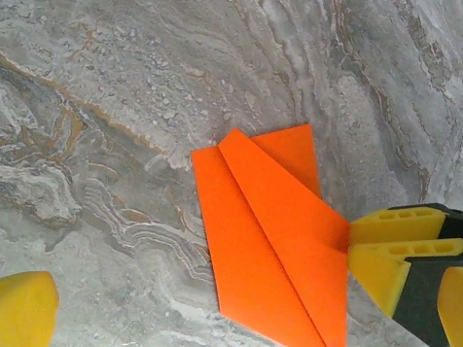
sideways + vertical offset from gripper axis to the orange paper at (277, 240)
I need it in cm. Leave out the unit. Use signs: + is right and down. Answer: 2, 9
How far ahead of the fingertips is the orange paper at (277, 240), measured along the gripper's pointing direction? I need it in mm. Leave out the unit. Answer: 128
